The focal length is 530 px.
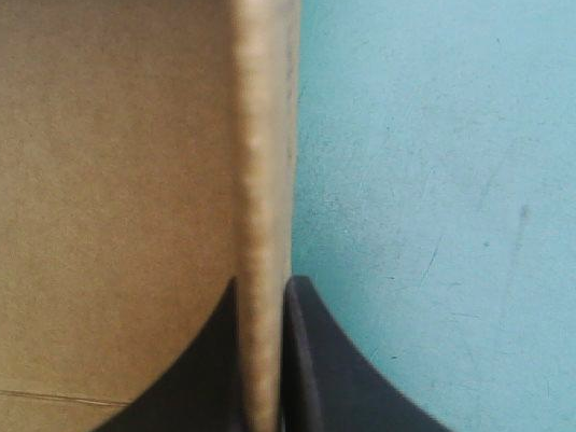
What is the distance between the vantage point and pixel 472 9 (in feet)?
1.480

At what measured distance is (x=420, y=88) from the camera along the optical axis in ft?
1.447

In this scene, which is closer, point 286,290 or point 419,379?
point 286,290

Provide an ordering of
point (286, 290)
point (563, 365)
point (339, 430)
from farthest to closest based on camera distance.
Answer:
point (563, 365) > point (286, 290) > point (339, 430)

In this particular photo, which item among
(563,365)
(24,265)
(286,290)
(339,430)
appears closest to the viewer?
(339,430)

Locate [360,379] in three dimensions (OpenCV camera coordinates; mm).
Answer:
(11, 24, 82)

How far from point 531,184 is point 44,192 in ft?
1.179

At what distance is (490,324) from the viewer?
0.396 meters

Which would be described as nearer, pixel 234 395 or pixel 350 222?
pixel 234 395

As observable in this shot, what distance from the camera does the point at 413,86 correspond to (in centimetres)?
44.2

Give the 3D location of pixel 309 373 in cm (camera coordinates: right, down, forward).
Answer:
(0.3, 2.4, 8.3)

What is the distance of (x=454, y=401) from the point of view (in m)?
0.387

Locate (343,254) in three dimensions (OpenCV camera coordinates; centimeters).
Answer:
(4.3, 3.0, 41.8)

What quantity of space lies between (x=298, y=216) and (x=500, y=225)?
0.151 metres

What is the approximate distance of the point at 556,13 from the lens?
0.442m

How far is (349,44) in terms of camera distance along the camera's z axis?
457 mm

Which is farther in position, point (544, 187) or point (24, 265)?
point (544, 187)

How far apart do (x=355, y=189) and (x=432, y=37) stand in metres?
0.149

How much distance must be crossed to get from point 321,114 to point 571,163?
19.4cm

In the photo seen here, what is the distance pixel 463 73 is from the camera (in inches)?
17.31

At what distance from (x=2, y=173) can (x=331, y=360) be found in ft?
0.436

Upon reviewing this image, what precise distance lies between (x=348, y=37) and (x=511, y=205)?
0.193 m

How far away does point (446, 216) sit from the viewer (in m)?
0.416
